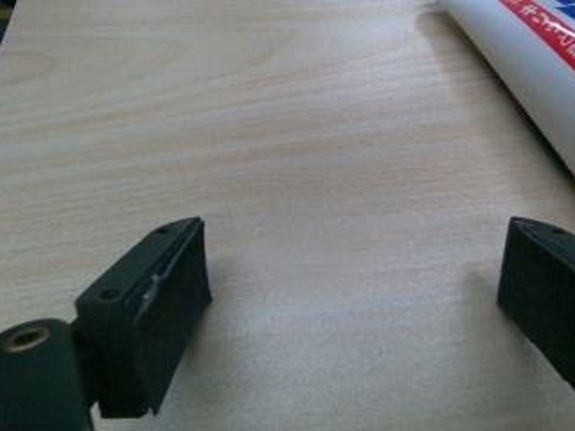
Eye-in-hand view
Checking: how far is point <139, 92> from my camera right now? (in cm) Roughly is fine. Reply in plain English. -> From the lens, point <139, 92> is about 15 centimeters away.
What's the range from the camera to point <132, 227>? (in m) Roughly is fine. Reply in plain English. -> Measured from the camera, point <132, 227> is 0.12 meters away.
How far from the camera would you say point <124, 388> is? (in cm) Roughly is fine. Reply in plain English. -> The range from the camera to point <124, 388> is 6 centimeters.
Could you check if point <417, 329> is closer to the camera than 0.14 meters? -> Yes.
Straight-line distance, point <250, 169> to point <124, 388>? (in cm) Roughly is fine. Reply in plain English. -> From point <250, 169> to point <124, 388> it is 8 centimeters.
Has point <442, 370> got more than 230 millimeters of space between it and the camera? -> No.
